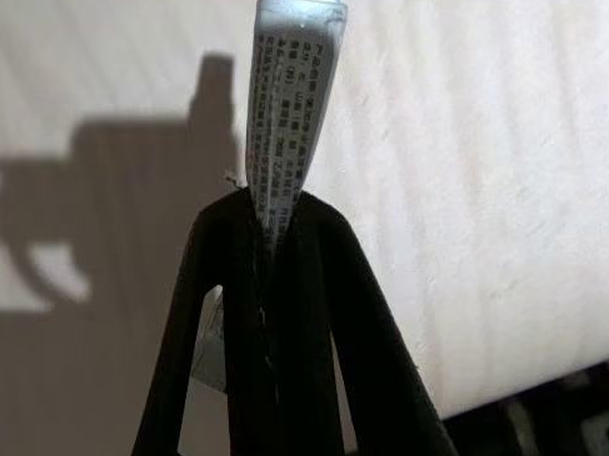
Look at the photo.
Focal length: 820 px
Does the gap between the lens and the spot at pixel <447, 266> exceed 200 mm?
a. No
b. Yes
b. Yes
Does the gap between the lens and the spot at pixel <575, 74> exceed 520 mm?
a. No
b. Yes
a. No
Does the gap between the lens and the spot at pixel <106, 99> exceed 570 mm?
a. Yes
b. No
b. No
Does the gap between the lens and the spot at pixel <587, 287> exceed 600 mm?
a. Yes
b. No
b. No
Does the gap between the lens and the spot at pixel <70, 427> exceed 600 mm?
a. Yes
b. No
b. No
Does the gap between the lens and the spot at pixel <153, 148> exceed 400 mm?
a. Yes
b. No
b. No
